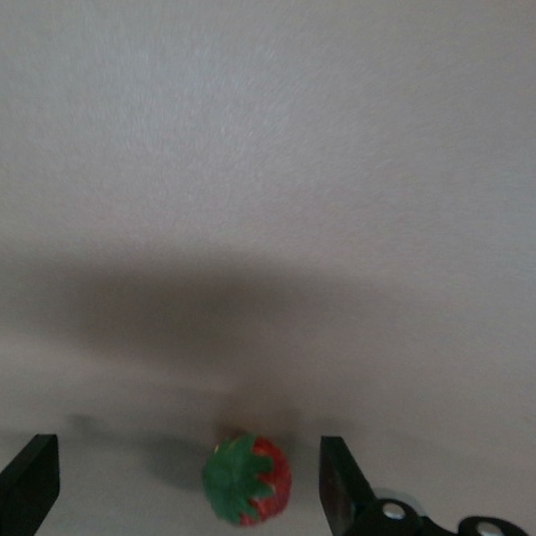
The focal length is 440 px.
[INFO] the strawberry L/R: Right.
